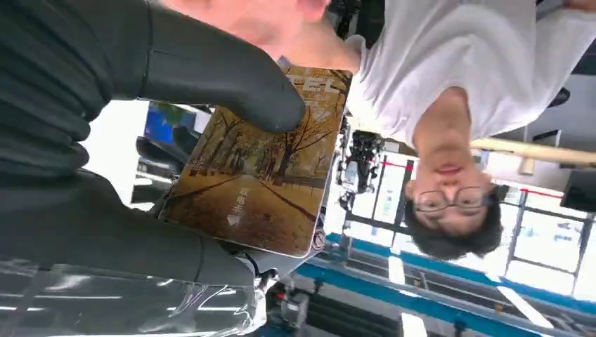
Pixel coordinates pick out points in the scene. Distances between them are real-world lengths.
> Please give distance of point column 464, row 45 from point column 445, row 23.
It comes to 6.2 cm.
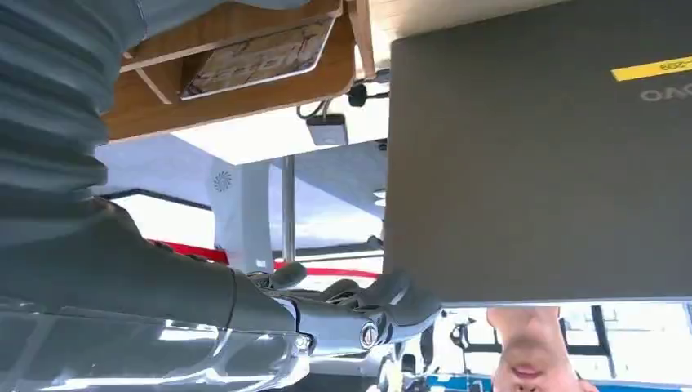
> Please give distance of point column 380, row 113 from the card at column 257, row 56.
It comes to 33.5 cm.
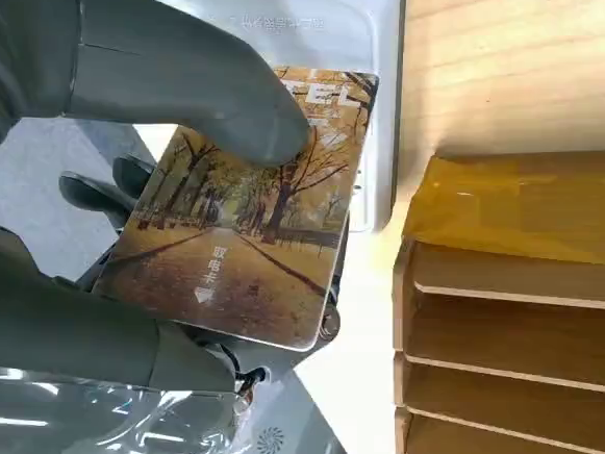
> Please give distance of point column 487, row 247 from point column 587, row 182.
It comes to 4.3 cm.
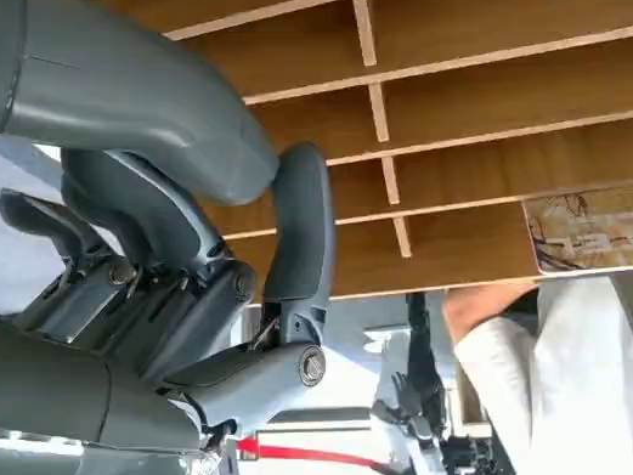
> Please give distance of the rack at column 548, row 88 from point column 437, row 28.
It comes to 4.1 cm.
